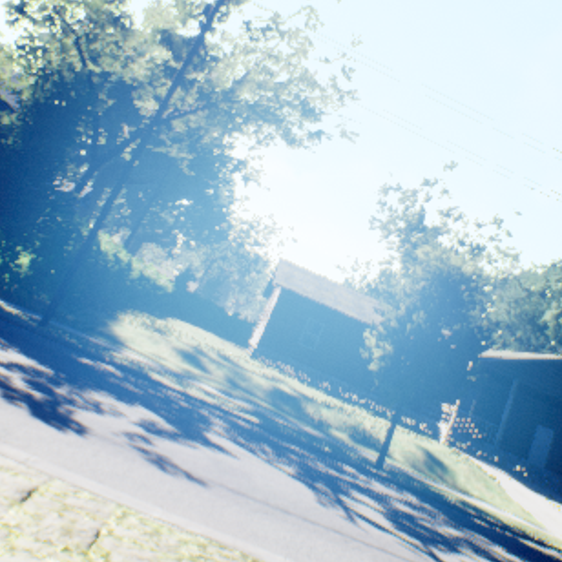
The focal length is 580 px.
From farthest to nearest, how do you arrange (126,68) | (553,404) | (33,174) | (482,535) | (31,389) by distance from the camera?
(553,404)
(126,68)
(33,174)
(482,535)
(31,389)

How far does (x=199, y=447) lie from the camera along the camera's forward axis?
9.89 m

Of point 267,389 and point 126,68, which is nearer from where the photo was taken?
point 267,389

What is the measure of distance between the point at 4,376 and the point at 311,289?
26458 millimetres

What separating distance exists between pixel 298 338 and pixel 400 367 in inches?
711

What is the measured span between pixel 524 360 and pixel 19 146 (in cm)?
2487

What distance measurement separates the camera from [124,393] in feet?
39.1

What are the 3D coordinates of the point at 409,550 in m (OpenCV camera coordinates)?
(1.92, 3.77, 8.96)

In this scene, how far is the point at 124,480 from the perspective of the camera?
265 inches

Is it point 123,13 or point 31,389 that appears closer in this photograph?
point 31,389

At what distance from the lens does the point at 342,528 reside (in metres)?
8.59

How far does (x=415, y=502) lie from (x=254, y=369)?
12.7 m

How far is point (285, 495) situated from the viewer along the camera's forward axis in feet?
30.0

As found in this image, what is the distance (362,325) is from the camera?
1357 inches

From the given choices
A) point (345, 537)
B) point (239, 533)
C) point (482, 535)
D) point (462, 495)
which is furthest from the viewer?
point (462, 495)

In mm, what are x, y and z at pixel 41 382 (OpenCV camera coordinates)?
(-3606, 1445, 9748)

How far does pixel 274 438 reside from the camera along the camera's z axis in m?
14.3

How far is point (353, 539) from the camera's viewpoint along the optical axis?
27.1ft

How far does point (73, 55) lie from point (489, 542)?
22.3m

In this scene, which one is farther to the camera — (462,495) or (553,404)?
(553,404)

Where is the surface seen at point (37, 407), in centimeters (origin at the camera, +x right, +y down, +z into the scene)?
(-303, 152, 814)

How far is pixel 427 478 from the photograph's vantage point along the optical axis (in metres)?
18.5

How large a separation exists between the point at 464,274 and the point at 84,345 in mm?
9958
